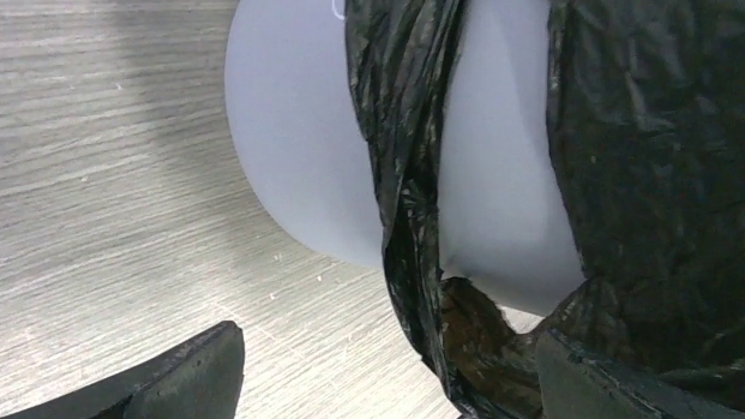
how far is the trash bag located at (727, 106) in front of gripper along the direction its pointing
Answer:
0.7 centimetres
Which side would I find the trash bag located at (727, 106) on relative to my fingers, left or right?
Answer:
Right
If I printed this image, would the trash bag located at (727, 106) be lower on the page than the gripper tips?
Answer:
No
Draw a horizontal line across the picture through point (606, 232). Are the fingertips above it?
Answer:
No
